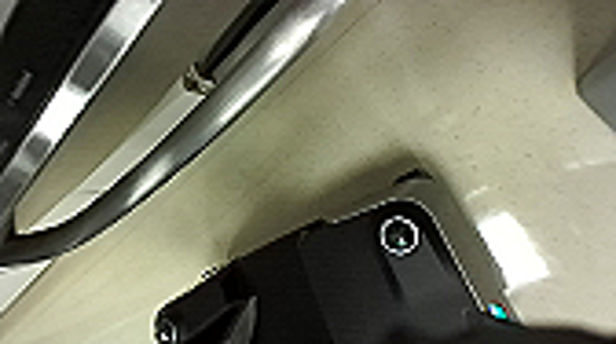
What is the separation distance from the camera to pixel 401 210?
0.488 meters

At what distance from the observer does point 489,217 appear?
0.701 m

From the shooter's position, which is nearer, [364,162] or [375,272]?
[375,272]

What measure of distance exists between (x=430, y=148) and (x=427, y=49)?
222mm

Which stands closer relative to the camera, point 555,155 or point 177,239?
point 555,155

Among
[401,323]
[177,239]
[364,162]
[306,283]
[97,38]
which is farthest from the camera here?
[177,239]

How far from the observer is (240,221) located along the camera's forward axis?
0.972 metres

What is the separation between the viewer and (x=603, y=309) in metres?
0.630

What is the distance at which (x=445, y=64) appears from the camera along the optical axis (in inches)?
28.62

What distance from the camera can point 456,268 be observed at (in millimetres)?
451

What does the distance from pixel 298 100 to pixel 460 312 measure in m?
0.616

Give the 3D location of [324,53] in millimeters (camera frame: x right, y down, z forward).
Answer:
(44, -301, 838)

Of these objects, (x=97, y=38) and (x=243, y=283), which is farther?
(x=243, y=283)

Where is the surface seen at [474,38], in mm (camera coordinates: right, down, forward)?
(355, -284, 702)

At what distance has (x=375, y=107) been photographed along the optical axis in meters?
0.792

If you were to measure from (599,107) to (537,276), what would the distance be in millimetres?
342

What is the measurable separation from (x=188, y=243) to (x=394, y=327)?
77.2 centimetres

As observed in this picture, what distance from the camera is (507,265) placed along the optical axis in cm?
69.2

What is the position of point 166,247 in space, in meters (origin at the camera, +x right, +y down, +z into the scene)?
(-0.470, 0.253, 1.110)

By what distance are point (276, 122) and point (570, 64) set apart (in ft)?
2.137

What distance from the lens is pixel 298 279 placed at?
0.607 m

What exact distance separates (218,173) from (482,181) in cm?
70.4

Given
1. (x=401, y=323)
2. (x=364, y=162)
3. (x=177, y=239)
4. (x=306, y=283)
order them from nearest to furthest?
1. (x=401, y=323)
2. (x=306, y=283)
3. (x=364, y=162)
4. (x=177, y=239)
